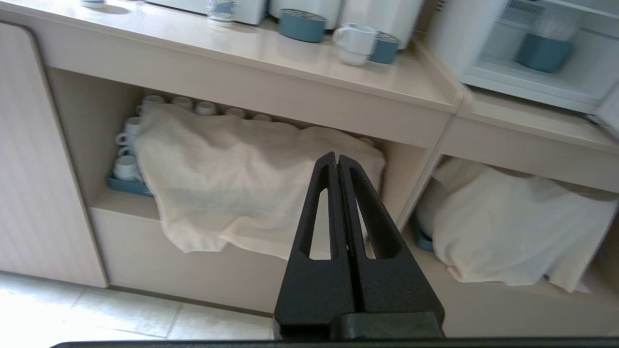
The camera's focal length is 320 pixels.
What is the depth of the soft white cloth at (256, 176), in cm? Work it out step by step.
Real size ≈ 37.1 cm
Opposite edges: (246, 249), (265, 121)
Apparent size = √((265 − 246)² + (249 − 121)²) = 129 px
Depth = focal length × real size / apparent size = 320 × 37.1 / 129 = 92.0 cm
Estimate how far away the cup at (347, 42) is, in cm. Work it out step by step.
Real size ≈ 9.0 cm
Opposite edges: (332, 39), (373, 48)
Apparent size = √((373 − 332)² + (48 − 39)²) = 42 px
Depth = focal length × real size / apparent size = 320 × 9.0 / 42 = 68.6 cm
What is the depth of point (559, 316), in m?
1.002
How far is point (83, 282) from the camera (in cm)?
102.3
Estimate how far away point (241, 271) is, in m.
0.956
